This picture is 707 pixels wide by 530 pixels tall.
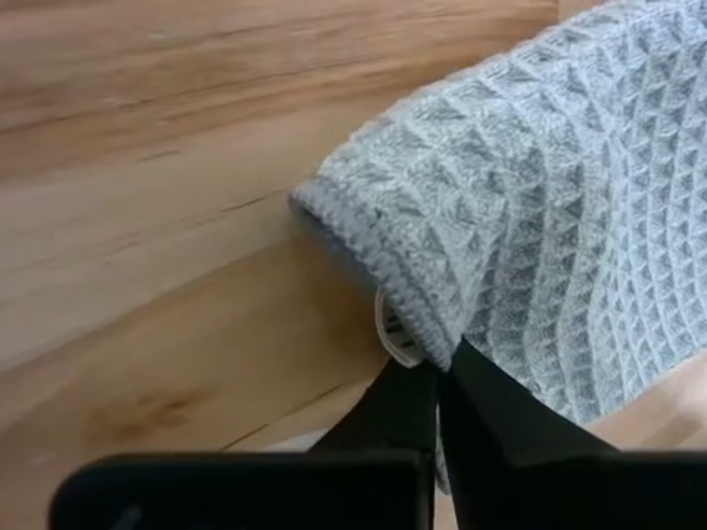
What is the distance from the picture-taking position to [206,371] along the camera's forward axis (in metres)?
0.092

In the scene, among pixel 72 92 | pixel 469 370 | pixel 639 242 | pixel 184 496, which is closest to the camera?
pixel 184 496

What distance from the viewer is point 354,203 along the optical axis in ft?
0.254

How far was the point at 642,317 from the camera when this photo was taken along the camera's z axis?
0.408 feet

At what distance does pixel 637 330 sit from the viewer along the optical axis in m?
0.125

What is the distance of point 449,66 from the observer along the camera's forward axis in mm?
84

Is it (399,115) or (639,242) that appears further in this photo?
(639,242)

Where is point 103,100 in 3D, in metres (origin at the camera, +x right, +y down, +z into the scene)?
(-0.033, -0.022, 0.065)

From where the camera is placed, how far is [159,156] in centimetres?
7.1

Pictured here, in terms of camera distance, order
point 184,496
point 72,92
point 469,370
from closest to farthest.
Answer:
1. point 184,496
2. point 72,92
3. point 469,370

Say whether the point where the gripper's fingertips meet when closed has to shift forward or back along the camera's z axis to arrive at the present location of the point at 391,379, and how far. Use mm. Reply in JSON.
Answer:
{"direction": "back", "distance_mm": 28}

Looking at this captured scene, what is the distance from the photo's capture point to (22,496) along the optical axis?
89 millimetres

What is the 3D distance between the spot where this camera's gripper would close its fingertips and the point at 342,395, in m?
0.024

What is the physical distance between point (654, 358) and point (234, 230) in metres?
0.123

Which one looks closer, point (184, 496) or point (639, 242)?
point (184, 496)

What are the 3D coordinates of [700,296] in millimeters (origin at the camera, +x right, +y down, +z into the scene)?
(102, 9, 132)

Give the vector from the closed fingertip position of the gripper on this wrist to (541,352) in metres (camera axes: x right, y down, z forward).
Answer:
(0.026, 0.000, 0.000)

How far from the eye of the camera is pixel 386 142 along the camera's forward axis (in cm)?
7.9

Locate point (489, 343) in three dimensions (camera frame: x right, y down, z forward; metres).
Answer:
(0.030, 0.017, 0.103)

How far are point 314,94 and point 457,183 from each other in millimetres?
28

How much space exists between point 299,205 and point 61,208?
0.034m

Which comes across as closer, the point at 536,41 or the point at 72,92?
the point at 72,92

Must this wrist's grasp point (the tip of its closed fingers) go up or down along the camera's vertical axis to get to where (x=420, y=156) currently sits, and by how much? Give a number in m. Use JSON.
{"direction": "up", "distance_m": 0.038}

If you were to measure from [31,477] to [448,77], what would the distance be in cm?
10.2

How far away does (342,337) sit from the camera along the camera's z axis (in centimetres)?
10.3

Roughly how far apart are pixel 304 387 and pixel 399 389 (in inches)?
1.36

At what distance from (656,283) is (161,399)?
0.405 feet
